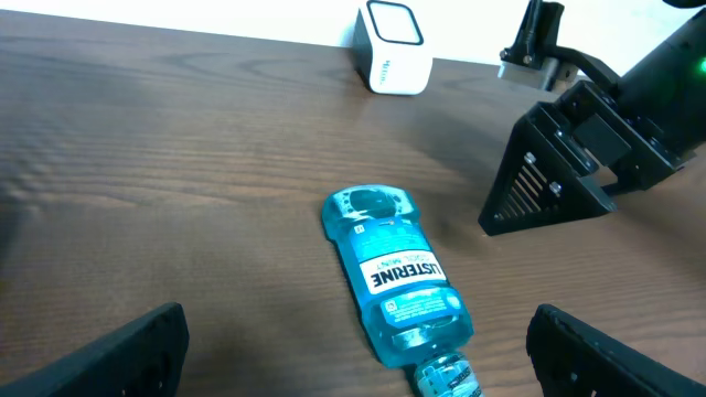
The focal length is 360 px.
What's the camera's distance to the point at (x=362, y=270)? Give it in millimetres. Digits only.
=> 239
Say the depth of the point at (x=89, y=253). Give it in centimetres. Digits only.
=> 23.7
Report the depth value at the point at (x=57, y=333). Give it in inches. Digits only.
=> 7.8
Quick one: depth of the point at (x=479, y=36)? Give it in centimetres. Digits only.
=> 63.6
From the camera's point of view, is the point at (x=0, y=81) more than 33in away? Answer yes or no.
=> No.
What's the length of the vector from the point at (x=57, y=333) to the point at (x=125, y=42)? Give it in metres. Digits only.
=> 0.393
